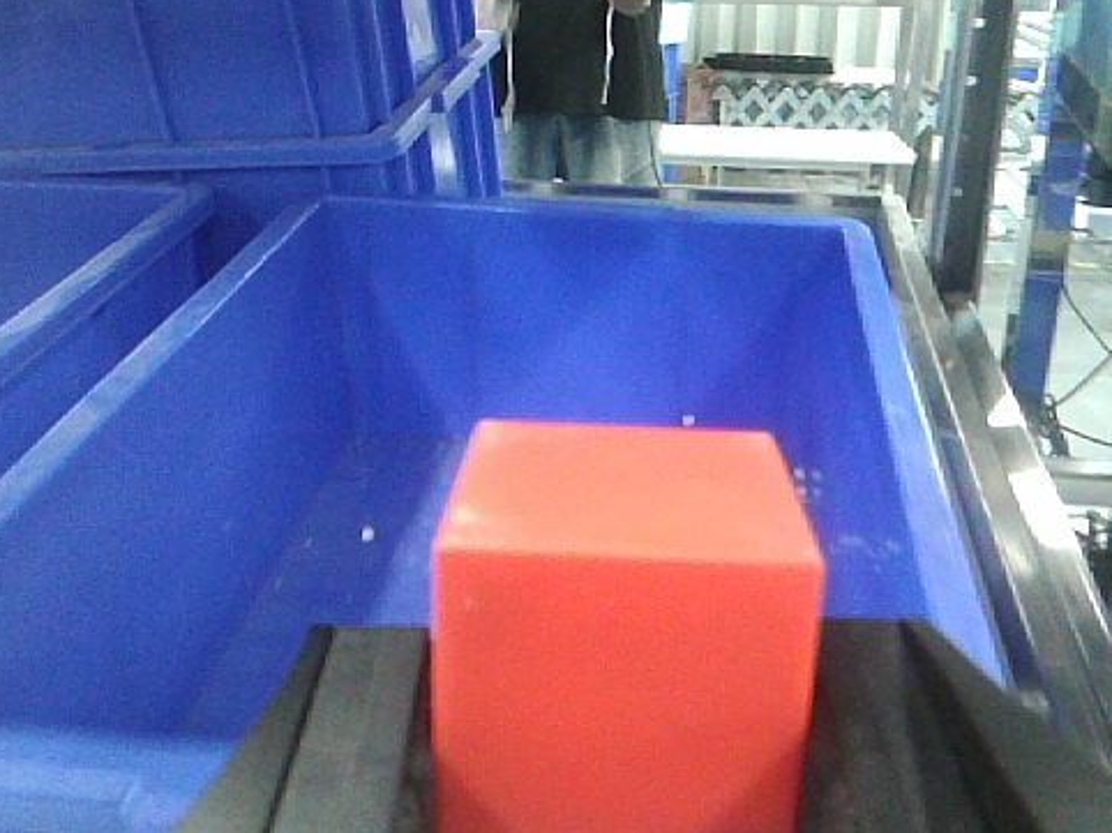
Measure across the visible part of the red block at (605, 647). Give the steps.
True span ≈ 3.4 cm
Edges: (434, 642), (814, 655)
Apparent span = √((814 − 434)² + (655 − 642)²) = 380 px
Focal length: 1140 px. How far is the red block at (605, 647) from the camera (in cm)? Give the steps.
Distance from the camera = focal length × true span ÷ apparent span = 1140 × 3.4 ÷ 380 = 10.2 cm
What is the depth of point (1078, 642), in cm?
58.5
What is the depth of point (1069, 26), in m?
0.977
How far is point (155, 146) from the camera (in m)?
0.724
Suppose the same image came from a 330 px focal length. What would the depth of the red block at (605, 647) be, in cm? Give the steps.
Distance from the camera = focal length × true span ÷ apparent span = 330 × 3.4 ÷ 380 = 3.0 cm
